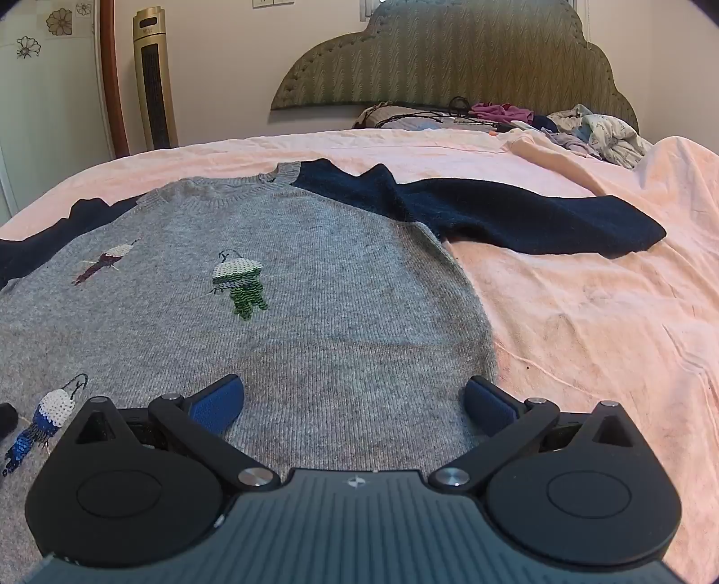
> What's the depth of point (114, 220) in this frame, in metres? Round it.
0.28 metres
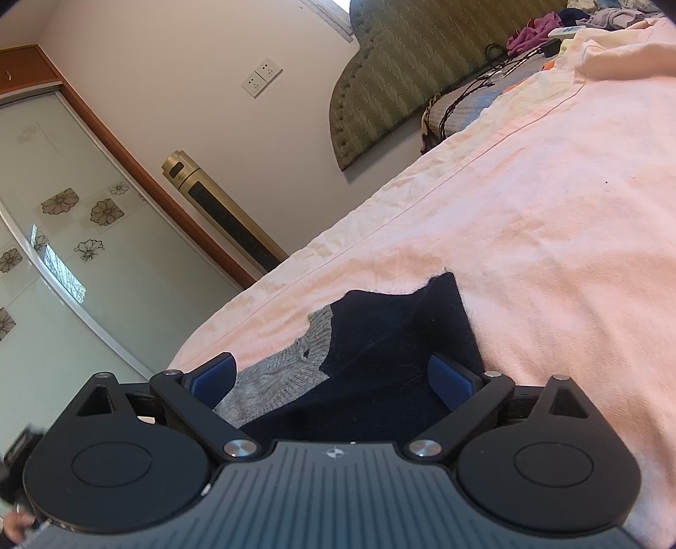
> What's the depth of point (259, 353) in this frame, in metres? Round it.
0.33 metres
